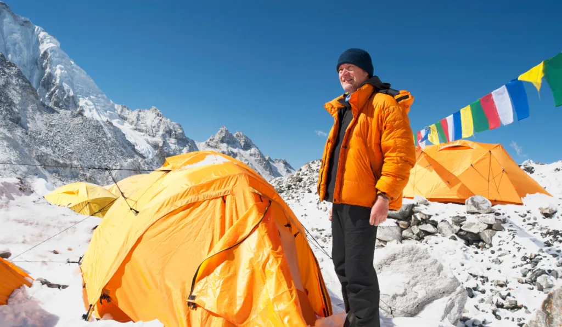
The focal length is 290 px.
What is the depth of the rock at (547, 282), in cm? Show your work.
Opposite edges: (535, 283), (554, 283)
True span ≈ 33.2 cm
Span in the image = 554 − 535 = 19 px
Depth = focal length × true span / span in the image = 290 × 33.2 / 19 = 506.7 cm
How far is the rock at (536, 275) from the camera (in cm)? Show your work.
Opposite edges: (527, 281), (543, 269)
True span ≈ 36.3 cm
Span in the image = √((543 − 527)² + (281 − 269)²) = 20 px
Depth = focal length × true span / span in the image = 290 × 36.3 / 20 = 526.4 cm
